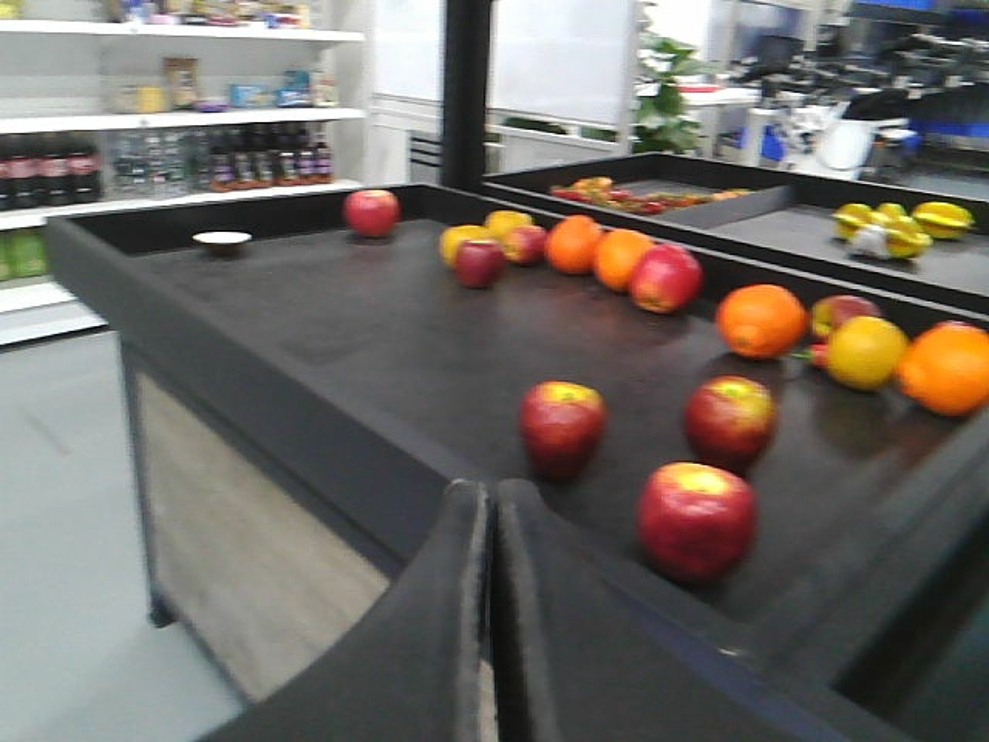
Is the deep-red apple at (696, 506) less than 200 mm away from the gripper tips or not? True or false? false
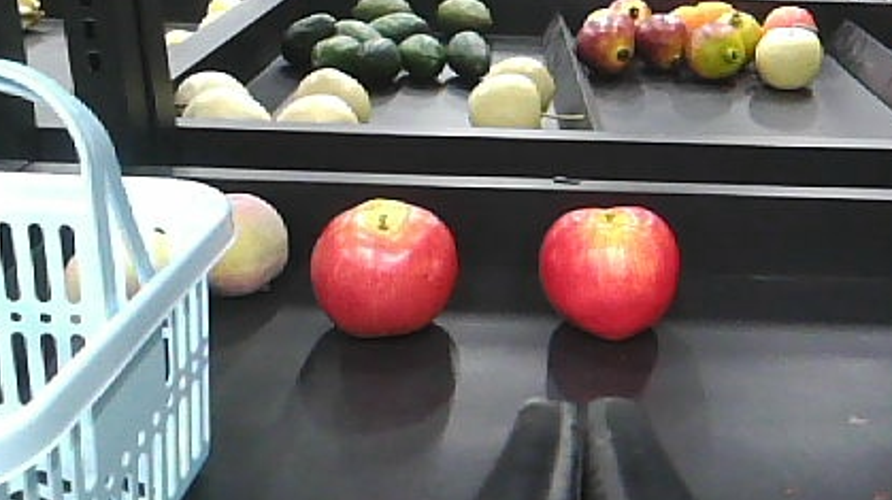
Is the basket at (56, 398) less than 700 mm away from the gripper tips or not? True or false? true
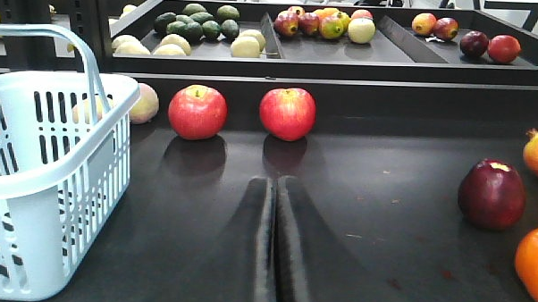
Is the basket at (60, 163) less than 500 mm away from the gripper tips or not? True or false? true
